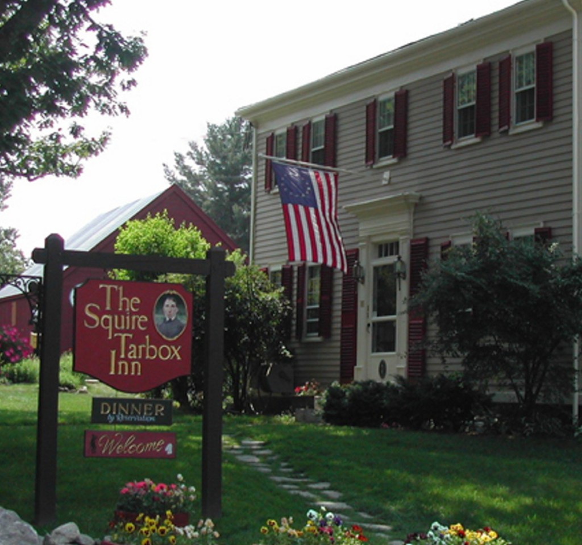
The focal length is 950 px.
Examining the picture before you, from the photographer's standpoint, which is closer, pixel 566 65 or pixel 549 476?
pixel 549 476

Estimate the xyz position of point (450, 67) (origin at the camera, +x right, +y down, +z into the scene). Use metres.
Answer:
(2.70, -3.47, 16.16)

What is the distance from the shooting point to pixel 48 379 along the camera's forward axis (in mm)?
7305

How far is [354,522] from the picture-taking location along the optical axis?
25.4 feet

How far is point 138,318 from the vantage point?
7566 millimetres

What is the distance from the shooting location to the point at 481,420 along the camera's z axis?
13742 mm

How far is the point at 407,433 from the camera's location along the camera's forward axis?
41.7 ft

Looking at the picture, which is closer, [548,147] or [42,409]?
[42,409]

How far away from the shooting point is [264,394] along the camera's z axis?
1848 cm

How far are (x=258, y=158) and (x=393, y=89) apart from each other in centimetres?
453

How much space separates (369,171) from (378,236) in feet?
4.31

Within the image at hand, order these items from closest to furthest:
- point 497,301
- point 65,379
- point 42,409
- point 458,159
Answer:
1. point 42,409
2. point 497,301
3. point 458,159
4. point 65,379

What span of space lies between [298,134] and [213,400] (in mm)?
12593

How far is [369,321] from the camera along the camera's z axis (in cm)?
1719

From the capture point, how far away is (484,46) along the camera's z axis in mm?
15555

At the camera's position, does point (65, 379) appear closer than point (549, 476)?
No

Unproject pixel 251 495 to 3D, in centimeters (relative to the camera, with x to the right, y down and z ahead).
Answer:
(-35, 196, 838)

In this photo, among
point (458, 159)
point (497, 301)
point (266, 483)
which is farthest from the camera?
point (458, 159)

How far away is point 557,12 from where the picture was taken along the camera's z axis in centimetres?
1427

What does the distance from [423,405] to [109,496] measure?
22.1 ft

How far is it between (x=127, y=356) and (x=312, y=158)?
12219 millimetres

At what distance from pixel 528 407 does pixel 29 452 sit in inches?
257

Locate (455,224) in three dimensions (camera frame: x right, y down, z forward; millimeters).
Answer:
(2715, -788, 15758)
